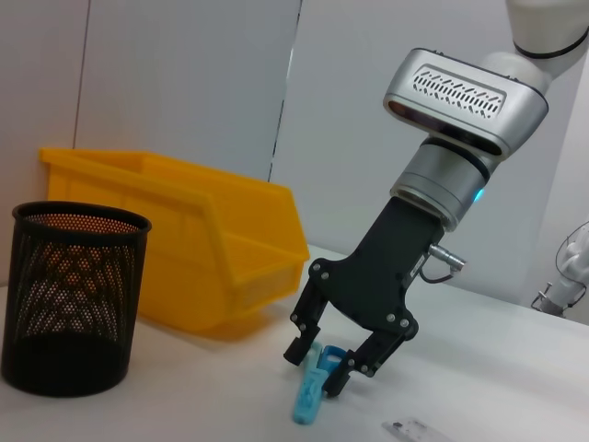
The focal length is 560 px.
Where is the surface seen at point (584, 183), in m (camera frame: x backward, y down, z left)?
(-2.154, -0.151, -1.127)

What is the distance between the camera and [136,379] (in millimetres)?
378

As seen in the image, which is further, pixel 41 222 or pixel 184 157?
pixel 184 157

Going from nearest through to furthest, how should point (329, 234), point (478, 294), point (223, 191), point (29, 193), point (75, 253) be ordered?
point (75, 253)
point (29, 193)
point (223, 191)
point (478, 294)
point (329, 234)

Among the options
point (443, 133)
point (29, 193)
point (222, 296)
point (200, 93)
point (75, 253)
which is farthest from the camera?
point (200, 93)

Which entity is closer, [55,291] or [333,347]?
[55,291]

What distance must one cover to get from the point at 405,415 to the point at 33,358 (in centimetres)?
25.0

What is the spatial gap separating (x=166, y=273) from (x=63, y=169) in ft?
0.439

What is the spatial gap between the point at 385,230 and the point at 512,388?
0.207 meters

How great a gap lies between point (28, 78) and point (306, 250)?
284mm

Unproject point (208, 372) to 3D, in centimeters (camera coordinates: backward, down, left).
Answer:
(-40.6, 10.8, 5.8)

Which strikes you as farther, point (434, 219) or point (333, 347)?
point (333, 347)

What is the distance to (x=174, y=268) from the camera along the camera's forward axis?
0.453 m

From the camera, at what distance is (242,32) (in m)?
0.727

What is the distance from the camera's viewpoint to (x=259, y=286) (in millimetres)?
465

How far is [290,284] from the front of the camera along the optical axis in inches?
20.65

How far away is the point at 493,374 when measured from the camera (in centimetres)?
50.5

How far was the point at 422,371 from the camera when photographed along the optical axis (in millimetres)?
481

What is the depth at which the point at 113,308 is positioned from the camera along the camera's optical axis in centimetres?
35.0

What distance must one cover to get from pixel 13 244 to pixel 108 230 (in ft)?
0.230

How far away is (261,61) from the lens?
0.790 m

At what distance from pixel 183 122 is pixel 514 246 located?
0.471 meters

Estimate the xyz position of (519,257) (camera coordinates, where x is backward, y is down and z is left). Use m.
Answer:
(-0.771, 0.046, -0.315)
